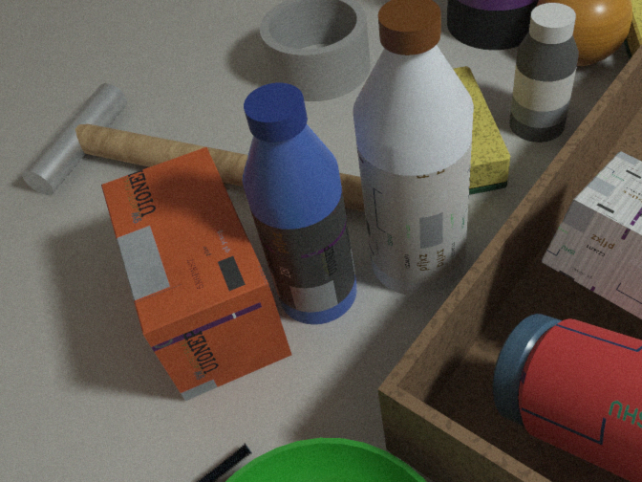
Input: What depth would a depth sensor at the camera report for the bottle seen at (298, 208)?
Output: It's 35.9 centimeters away.
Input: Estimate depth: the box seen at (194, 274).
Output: I'd estimate 38.3 centimeters.
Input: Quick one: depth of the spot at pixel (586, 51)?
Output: About 53.8 centimeters from the camera.
